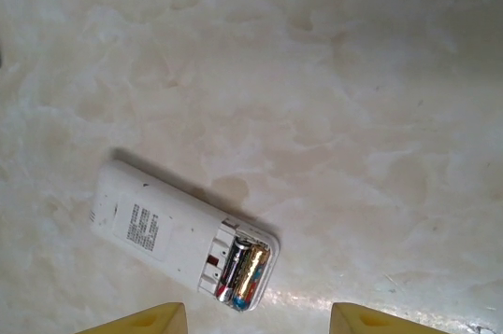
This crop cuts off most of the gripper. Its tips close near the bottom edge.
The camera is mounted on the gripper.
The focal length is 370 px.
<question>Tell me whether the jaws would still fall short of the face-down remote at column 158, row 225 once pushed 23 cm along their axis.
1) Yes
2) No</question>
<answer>2) No</answer>
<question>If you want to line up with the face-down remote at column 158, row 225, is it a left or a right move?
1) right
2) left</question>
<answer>2) left</answer>
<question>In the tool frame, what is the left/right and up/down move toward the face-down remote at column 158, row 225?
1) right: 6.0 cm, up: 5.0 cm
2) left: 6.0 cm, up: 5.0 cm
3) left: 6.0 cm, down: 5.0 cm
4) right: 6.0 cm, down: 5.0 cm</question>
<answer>3) left: 6.0 cm, down: 5.0 cm</answer>
